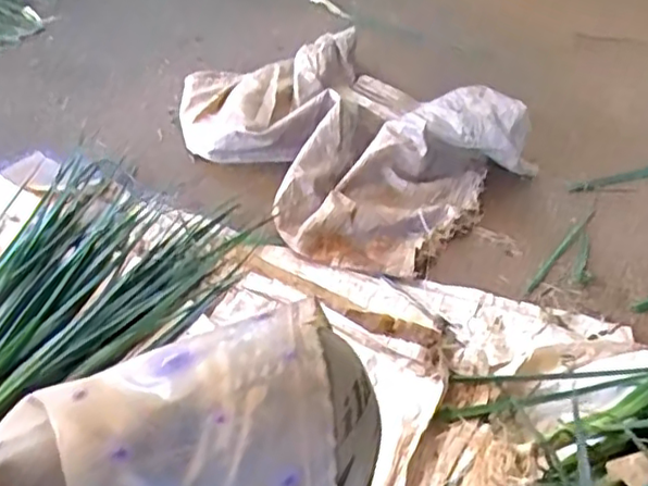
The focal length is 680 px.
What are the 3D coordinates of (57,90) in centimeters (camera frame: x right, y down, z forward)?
(-52.4, -29.9, 134.1)

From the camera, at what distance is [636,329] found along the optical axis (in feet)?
3.004

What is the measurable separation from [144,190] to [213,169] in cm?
12.7

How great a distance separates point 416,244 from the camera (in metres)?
0.982

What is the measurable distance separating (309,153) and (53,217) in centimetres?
39.1

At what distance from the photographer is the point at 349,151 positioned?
1042mm

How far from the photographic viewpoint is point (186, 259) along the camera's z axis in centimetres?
95.8

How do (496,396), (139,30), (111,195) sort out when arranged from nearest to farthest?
(496,396), (111,195), (139,30)

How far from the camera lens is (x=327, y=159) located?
1.039 metres

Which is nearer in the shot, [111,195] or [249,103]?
[111,195]

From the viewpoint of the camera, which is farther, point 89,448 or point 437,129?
point 437,129

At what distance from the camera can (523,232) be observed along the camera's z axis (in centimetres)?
101.8

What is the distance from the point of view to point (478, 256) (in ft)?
3.265

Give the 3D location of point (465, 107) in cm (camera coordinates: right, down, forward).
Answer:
(20.9, -20.0, 99.9)

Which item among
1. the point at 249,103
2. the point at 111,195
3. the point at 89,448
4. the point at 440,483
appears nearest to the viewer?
the point at 89,448

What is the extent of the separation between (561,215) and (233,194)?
51.2cm

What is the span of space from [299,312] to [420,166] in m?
0.726

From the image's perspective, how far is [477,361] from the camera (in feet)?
2.767

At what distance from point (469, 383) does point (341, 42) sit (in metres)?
0.689

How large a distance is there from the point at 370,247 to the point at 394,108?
265 mm

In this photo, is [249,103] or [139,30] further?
[139,30]

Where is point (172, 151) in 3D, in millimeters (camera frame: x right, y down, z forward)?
(-262, -158, 1180)

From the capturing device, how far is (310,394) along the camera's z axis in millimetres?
322
